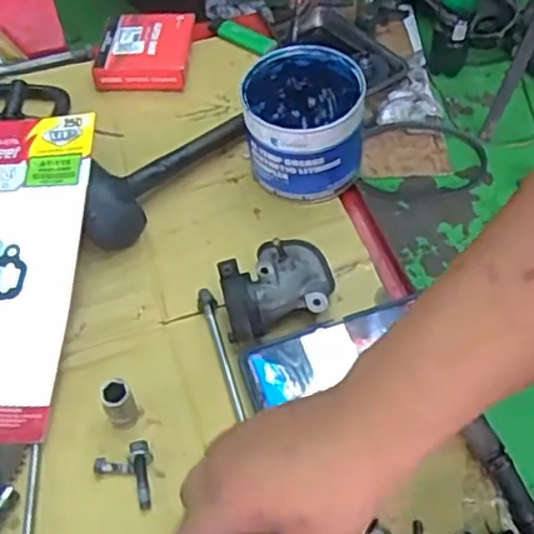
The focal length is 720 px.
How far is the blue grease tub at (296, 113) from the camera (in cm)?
62.8
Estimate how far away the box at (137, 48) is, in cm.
75.5
